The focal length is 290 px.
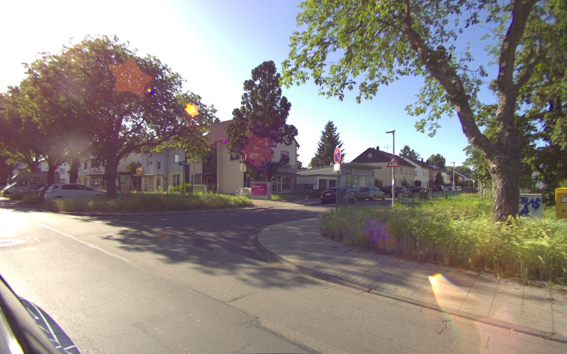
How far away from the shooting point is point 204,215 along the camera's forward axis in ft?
51.2

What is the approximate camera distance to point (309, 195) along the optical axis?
3109cm

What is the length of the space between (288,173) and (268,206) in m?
16.5

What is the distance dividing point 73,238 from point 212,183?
27392mm

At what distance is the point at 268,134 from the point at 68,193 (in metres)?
16.6

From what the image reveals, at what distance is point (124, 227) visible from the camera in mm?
10253

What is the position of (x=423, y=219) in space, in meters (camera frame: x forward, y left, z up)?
(6.91, -3.39, -1.00)

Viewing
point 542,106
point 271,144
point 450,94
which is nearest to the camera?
point 450,94

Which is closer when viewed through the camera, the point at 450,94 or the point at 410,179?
the point at 450,94

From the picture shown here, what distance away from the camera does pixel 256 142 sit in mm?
26372

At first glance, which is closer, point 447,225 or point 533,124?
point 447,225

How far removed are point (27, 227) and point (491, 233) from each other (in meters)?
13.7

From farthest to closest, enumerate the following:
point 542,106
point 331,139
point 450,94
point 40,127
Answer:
1. point 331,139
2. point 40,127
3. point 542,106
4. point 450,94

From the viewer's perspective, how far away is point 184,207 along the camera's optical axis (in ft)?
54.6

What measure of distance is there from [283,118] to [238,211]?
12.7 meters

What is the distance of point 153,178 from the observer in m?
43.9

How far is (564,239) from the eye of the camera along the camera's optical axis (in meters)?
4.83

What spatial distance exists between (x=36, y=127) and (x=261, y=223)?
2313 centimetres

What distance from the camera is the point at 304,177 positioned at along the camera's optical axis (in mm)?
39460

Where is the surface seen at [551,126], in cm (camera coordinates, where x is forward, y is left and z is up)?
(1357, -1254, 219)

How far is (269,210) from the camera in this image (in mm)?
19035

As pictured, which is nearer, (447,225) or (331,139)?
(447,225)

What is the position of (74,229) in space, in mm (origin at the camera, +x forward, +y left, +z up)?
(9932, 6897, -1736)
